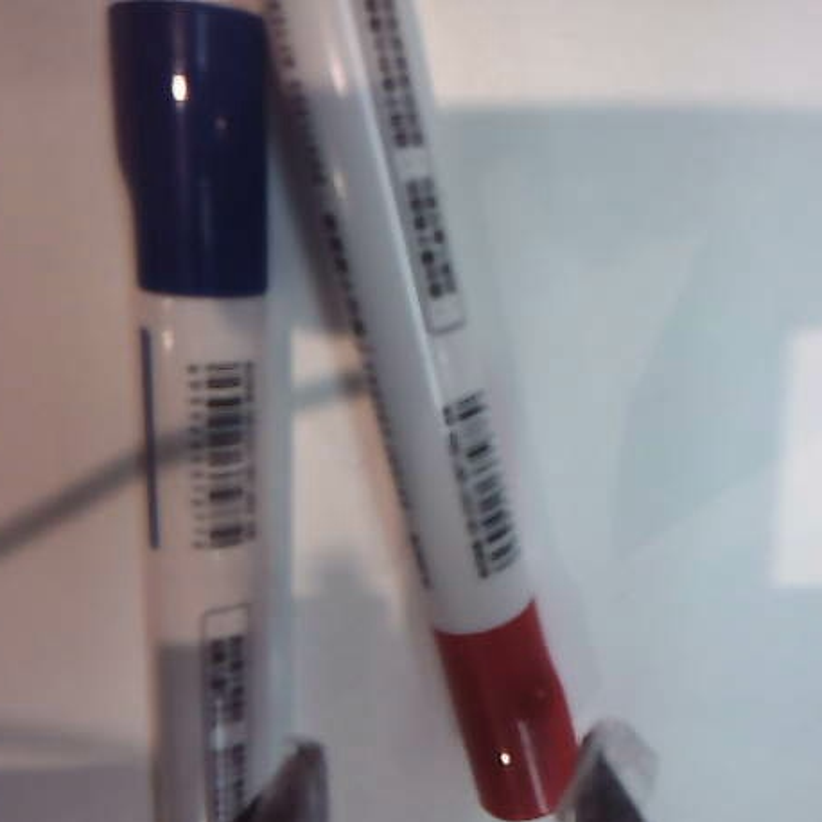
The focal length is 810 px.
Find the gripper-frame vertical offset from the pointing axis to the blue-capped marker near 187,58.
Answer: Up by 0.070 metres.
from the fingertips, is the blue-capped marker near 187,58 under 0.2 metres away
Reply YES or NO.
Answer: YES.
